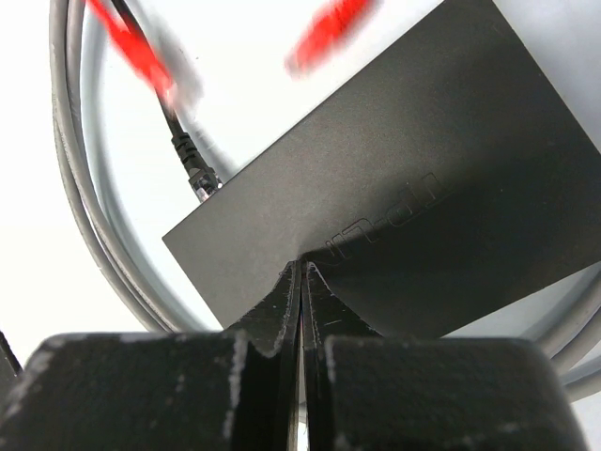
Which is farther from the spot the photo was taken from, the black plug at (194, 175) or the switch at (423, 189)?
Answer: The black plug
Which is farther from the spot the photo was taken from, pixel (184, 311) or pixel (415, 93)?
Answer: Pixel (184, 311)
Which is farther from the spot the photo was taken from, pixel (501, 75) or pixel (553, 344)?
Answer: Pixel (553, 344)
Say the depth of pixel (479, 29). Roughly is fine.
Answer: 113 millimeters
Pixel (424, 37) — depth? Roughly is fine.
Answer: 118 millimeters
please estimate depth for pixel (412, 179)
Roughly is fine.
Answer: 126 millimeters
